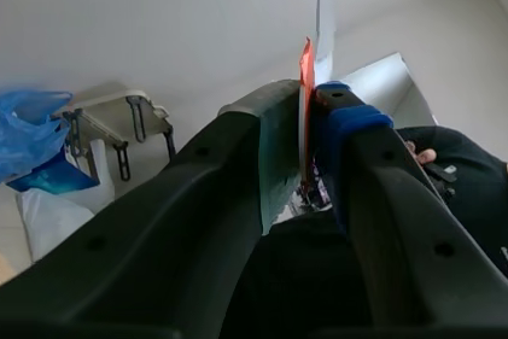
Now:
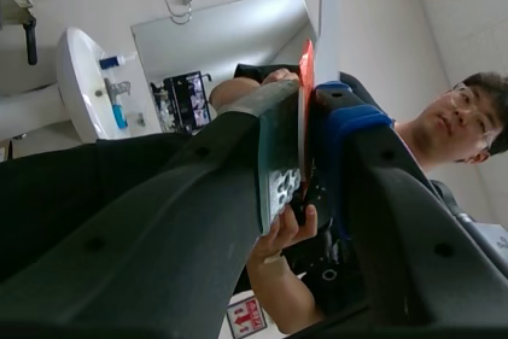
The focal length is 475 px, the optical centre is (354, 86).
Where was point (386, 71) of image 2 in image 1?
[500, 118]
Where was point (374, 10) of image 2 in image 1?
[475, 59]
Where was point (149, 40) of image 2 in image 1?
hidden
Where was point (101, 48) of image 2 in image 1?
hidden
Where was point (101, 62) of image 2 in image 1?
hidden
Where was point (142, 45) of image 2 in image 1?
hidden
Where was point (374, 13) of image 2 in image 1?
[476, 62]
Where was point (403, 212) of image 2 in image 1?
on the gripper
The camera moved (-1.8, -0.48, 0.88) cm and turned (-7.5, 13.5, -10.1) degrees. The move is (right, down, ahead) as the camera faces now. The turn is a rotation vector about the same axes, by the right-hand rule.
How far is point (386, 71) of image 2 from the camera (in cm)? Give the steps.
Same point in image 1: (500, 118)
Lens distortion: small
With the camera's turn undone = (500, 118) rotated by (7.5, -13.5, 10.1) degrees = (382, 70)
Shift in x = 382 - 386 = -4 px, too small to triangulate
Estimated depth ≈ 264.8 cm
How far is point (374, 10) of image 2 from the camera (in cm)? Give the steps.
Same point in image 1: (475, 59)
Lens distortion: small
With the camera's turn undone = (475, 59) rotated by (7.5, -13.5, 10.1) degrees = (370, 9)
Shift in x = 370 - 374 = -4 px, too small to triangulate
Estimated depth ≈ 265.2 cm
